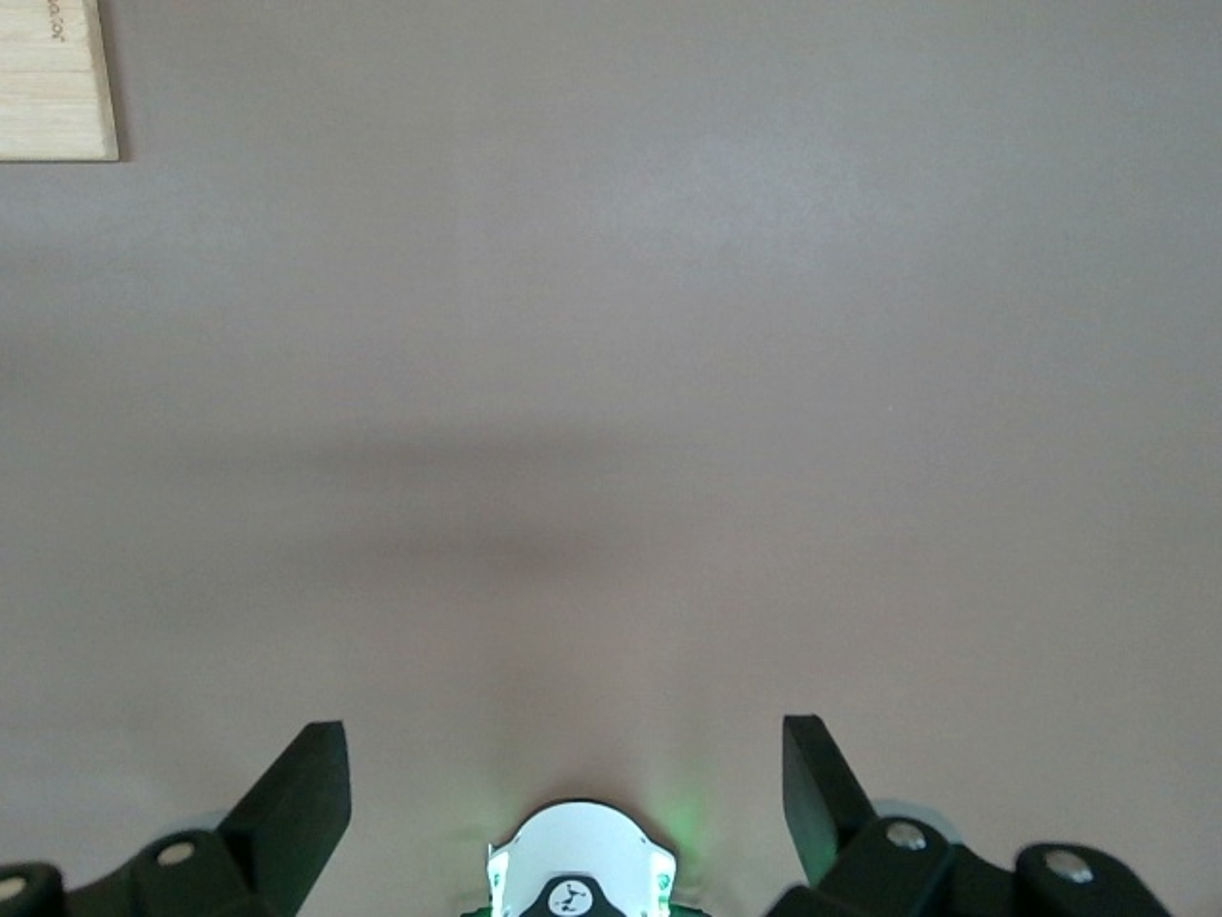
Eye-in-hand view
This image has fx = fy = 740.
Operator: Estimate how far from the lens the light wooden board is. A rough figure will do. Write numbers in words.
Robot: Five hundred eighty-seven millimetres
